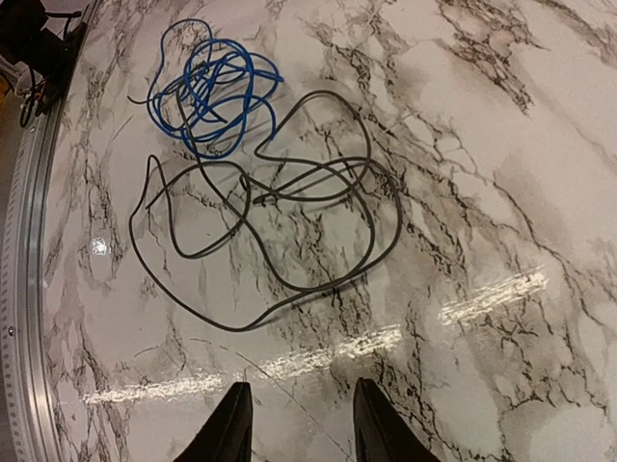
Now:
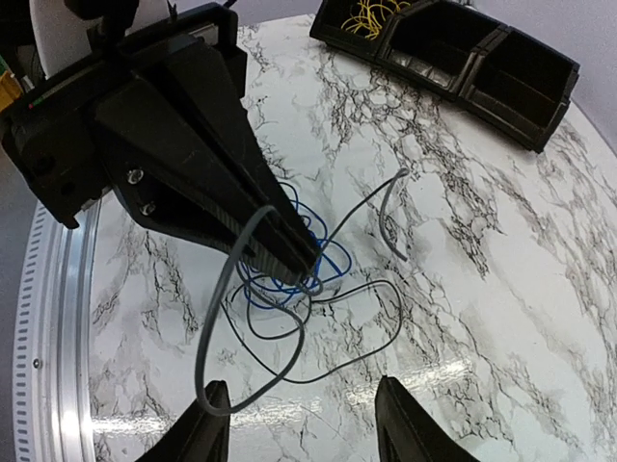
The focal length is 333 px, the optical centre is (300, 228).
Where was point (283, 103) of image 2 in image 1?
out of view
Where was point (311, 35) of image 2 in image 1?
out of view
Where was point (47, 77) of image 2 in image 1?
moved
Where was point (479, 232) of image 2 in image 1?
[504, 49]
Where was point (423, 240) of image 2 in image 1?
[413, 69]
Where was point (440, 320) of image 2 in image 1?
[458, 187]
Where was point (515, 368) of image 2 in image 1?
[607, 268]
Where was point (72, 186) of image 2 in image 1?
moved
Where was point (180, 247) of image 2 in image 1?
[112, 164]
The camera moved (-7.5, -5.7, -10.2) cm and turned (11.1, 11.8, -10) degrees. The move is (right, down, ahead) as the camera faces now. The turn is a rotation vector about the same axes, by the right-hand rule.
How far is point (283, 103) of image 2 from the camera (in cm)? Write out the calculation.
In image 1: out of view, so can't triangulate
Estimated depth ~ 40.6 cm
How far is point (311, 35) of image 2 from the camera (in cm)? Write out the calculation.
In image 1: out of view, so can't triangulate
Estimated depth ~ 44.4 cm
